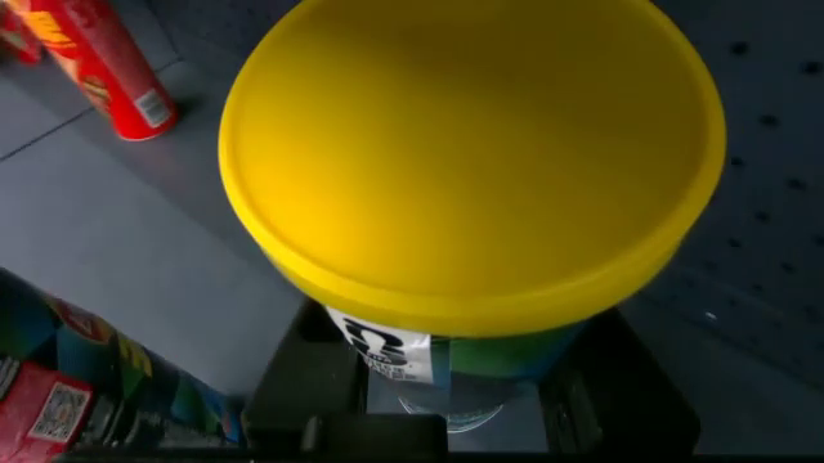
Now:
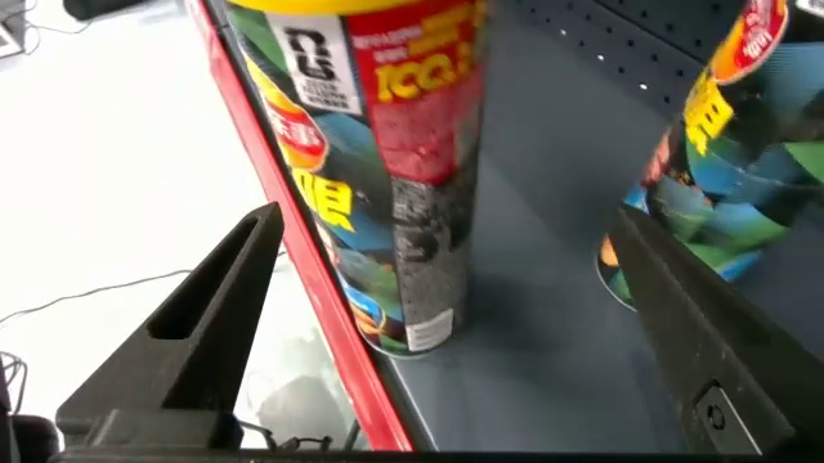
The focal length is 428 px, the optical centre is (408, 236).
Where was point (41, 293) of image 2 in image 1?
out of view
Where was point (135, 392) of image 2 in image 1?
on the gripper
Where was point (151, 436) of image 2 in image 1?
on the gripper
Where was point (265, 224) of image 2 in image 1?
on the gripper
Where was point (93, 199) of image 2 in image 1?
out of view
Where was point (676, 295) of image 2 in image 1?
on the gripper
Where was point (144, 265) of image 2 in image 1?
out of view
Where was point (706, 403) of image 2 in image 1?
on the gripper
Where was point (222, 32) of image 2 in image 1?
out of view
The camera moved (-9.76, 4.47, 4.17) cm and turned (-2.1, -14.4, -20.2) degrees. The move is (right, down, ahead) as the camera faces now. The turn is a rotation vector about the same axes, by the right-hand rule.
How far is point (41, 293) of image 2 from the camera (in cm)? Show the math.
Same point in image 1: out of view, so can't triangulate
Depth: about 128.5 cm
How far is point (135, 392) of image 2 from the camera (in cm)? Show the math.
Same point in image 1: it moves with the camera, so can't triangulate
Depth: about 6.8 cm
